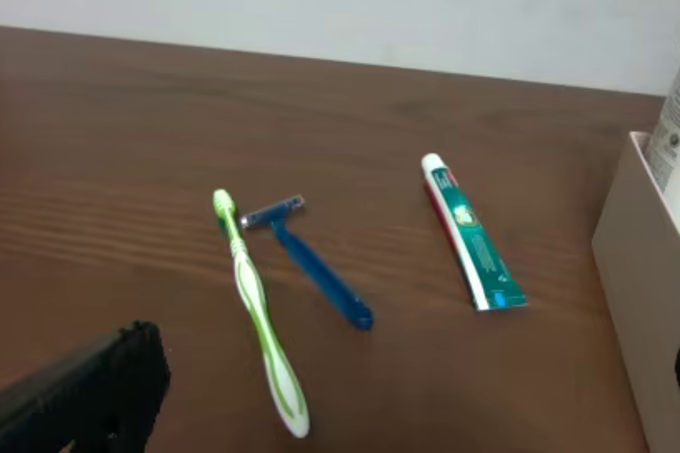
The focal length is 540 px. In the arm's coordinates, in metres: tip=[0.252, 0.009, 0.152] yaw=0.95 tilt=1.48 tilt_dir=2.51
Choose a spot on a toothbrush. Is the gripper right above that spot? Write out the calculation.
Toothbrush: at (259, 320)
Going straight down, the gripper lands: below the image
Error right in the image ≈ -0.064 m
Error up in the image ≈ 0.135 m
Image right, in the arm's axes = (cos(yaw), sin(yaw)) = (cos(0.95), sin(0.95)) = (0.582, 0.813)
Image up, in the arm's axes = (-sin(yaw), cos(yaw)) = (-0.813, 0.582)
Move = error right · image right + error up · image up = -0.064 · (0.582, 0.813) + 0.135 · (-0.813, 0.582) = (-0.147, 0.027) m
New position = tip + move = (0.252, 0.009) + (-0.147, 0.027) = (0.105, 0.036) m
Length of the move = √((-0.147)² + 0.027²) = 0.149 m
Lined up (within 0.02 m)? 0.149 ≥ 0.02, so no
